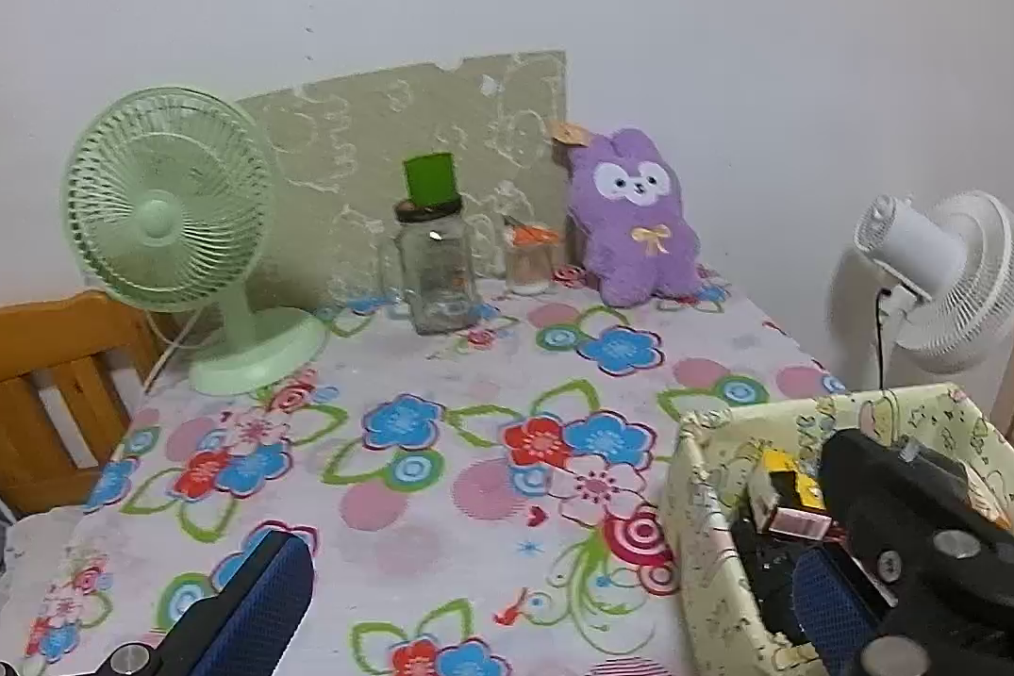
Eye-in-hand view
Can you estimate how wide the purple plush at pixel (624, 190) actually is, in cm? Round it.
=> about 12 cm
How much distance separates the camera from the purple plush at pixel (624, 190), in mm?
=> about 635 mm
